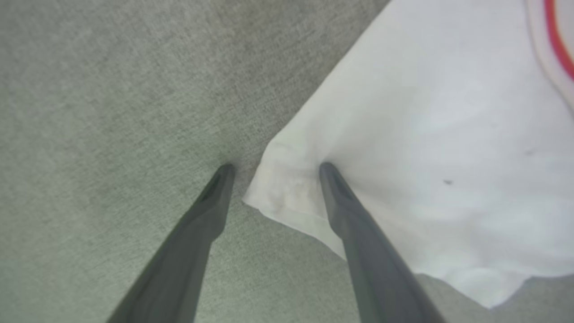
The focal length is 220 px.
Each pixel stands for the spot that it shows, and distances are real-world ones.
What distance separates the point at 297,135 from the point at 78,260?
0.143 meters

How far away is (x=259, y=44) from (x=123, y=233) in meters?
0.112

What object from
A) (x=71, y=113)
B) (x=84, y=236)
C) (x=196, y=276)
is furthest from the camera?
(x=84, y=236)

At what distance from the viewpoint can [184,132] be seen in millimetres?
87

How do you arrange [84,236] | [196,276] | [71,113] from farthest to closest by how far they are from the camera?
1. [84,236]
2. [71,113]
3. [196,276]

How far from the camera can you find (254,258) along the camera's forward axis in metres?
0.108

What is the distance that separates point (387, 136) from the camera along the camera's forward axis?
0.088 metres

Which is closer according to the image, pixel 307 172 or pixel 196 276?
pixel 196 276

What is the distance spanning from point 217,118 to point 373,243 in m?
0.069

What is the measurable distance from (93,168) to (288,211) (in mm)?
89

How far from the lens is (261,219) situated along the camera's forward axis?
99mm

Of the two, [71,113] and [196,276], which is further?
[71,113]

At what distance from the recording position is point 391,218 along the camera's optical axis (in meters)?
0.103

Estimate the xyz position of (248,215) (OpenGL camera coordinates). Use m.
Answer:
(-0.017, -0.027, -0.099)

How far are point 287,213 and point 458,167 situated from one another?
0.075m

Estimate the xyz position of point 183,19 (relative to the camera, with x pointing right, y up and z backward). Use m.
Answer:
(-0.035, 0.046, -0.073)

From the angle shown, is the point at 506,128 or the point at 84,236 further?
the point at 84,236

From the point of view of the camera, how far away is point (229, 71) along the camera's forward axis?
0.257 feet

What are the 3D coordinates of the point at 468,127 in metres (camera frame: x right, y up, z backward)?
(0.070, 0.010, -0.081)

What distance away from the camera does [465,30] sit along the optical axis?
6.9 cm

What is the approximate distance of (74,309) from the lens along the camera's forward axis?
137mm

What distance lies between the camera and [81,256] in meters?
0.116

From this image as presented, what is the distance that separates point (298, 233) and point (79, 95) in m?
0.109
